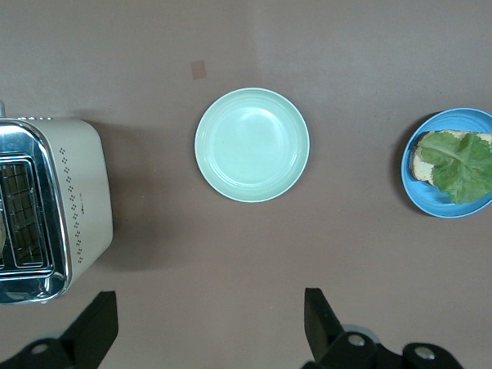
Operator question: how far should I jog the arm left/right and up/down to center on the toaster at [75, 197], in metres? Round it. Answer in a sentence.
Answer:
The sideways and vertical offset from the gripper's axis to the toaster at [75, 197] is 0.21 m to the left and 0.01 m up.
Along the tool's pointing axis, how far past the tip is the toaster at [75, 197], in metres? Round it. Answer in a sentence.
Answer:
The approach-axis offset between the TCP and the toaster at [75, 197] is 0.28 m.
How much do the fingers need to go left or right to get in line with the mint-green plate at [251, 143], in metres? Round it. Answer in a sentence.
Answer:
The off-center distance of the mint-green plate at [251, 143] from the gripper centerline is 0.04 m to the right.
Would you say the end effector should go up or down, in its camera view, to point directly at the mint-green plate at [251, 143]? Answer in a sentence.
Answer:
To face the mint-green plate at [251, 143] head-on, the arm should shift in its camera frame up.
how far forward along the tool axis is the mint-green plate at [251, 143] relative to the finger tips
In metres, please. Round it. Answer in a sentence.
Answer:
Moving straight along its axis, the tool tip reaches the level of the mint-green plate at [251, 143] after 0.41 m.
